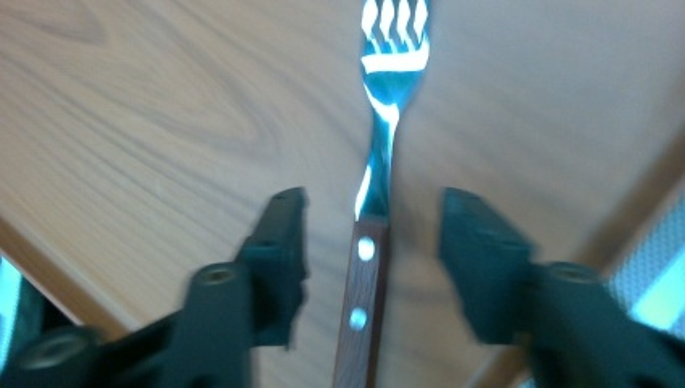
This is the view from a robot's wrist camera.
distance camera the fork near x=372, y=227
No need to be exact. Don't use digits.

Thirteen centimetres.

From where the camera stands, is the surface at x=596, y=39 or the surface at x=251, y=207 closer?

The surface at x=596, y=39.

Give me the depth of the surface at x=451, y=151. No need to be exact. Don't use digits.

Thirteen centimetres.

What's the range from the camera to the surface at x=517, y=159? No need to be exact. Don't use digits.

Twelve centimetres.

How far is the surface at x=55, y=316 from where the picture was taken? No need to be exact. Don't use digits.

Twenty-three centimetres.

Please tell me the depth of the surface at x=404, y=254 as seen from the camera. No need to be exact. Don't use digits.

Fourteen centimetres.

